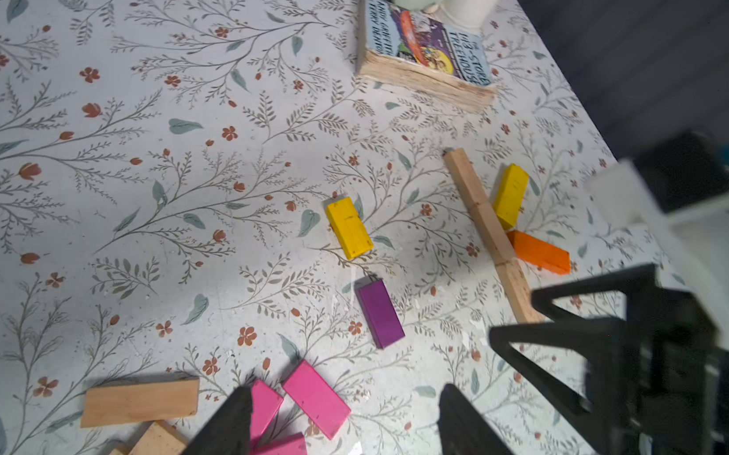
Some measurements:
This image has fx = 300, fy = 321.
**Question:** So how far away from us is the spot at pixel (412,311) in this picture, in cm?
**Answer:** Approximately 32.7cm.

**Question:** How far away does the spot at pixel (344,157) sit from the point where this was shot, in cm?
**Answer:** Approximately 35.6cm.

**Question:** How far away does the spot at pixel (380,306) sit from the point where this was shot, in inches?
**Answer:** Approximately 11.8in.

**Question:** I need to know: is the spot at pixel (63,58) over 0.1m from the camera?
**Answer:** Yep.

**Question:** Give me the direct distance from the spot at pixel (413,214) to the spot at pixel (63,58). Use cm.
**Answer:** Approximately 39.6cm.

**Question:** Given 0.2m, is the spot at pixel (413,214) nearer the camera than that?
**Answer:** Nope.

